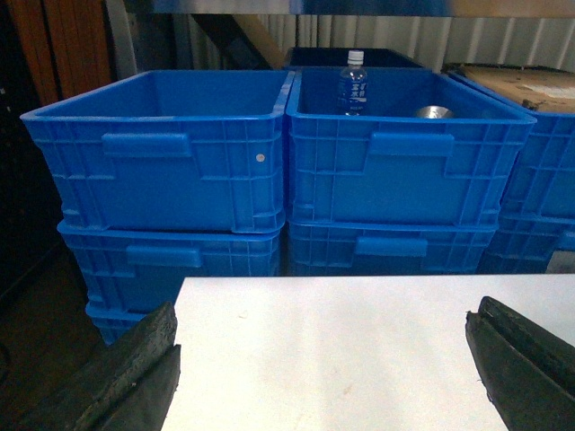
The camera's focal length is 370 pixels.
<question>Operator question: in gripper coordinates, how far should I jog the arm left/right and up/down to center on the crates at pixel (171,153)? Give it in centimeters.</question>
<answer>left: 15.0 cm / down: 7.4 cm</answer>
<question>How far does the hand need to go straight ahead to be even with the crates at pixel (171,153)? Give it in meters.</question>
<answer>approx. 0.335 m</answer>
